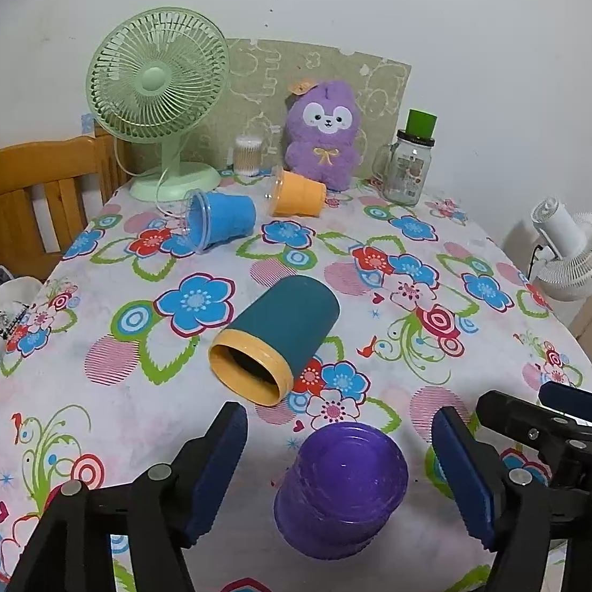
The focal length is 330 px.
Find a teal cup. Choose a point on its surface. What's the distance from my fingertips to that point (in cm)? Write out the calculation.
Where the fingertips would meet: at (335, 406), depth: about 13.1 cm
Teal cup: at (275, 338), depth: about 22.1 cm
Ahead = object depth - fingertip depth = 22.1 - 13.1 = 9.0 cm
Right of the fingertips: about -4.1 cm
Down from the fingertips: about -2.3 cm
Distance = sqrt(ahead^2 + right^2 + down^2) = sqrt(9.0^2 + (-4.1)^2 + (-2.3)^2) = 10.2 cm
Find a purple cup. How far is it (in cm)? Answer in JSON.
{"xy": [342, 488], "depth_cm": 12.8}
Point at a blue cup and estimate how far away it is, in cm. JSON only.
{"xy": [222, 219], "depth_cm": 35.6}
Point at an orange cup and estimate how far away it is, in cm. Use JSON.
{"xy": [296, 195], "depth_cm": 44.2}
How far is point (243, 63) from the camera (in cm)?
46.4
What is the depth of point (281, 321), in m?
0.235
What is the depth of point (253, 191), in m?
0.536
